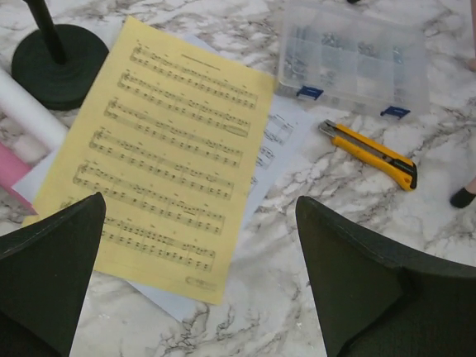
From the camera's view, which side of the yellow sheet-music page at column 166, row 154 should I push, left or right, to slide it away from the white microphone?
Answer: Left
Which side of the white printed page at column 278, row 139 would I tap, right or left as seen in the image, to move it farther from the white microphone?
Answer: Left
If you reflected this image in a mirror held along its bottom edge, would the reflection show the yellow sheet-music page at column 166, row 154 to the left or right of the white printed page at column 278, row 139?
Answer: Left
